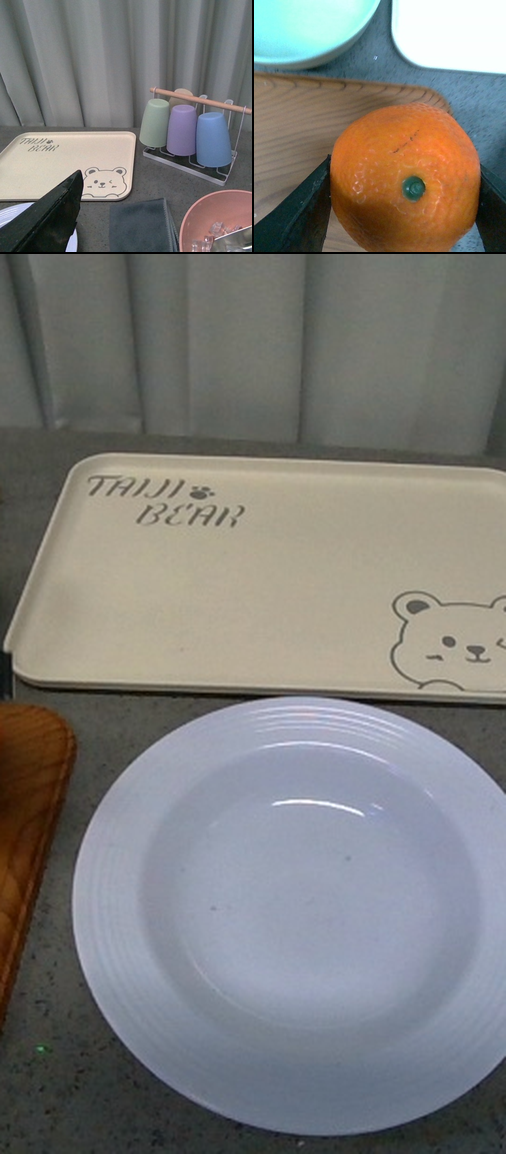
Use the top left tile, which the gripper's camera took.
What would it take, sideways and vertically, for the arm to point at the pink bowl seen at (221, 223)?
Right by 117 millimeters; down by 247 millimeters.
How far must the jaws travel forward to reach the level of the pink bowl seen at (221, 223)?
151 millimeters.
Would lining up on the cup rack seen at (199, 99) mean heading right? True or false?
True.
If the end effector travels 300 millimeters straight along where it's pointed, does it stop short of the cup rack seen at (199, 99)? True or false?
True.
